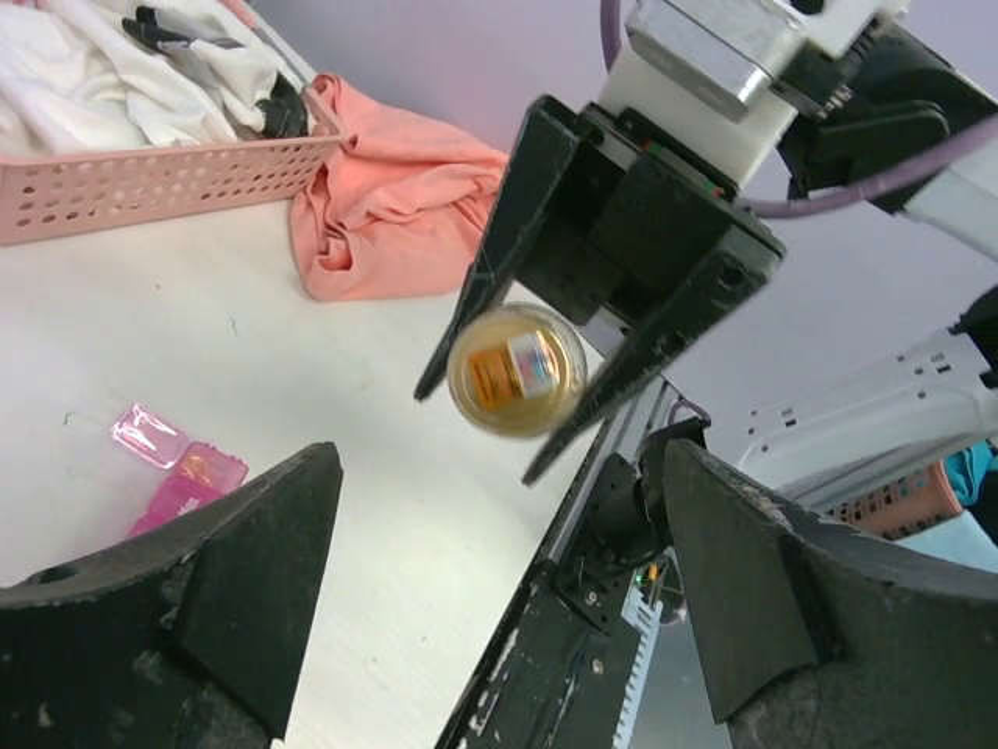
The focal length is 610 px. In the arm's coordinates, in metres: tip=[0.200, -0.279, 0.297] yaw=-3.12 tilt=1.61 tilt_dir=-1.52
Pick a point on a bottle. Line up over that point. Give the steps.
Bottle: pixel (518, 373)
Where the gripper would land: (203, 710)
Error right in the picture ≈ 0.014 m
Error up in the picture ≈ 0.041 m
Picture right, in the arm's axes = (cos(yaw), sin(yaw)) = (cos(-3.12), sin(-3.12)) = (-1.000, -0.022)
Picture up, in the arm's axes = (-sin(yaw), cos(yaw)) = (0.022, -1.000)
Move = error right × picture right + error up × picture up = 0.014 × (-1.000, -0.022) + 0.041 × (0.022, -1.000) = (-0.013, -0.041) m
Target = tip + move = (0.200, -0.279) + (-0.013, -0.041) = (0.187, -0.320) m
Distance to move = √((-0.013)² + (-0.041)²) = 0.043 m
Already lined up (within 0.02 m)? 0.043 ≥ 0.02, so no
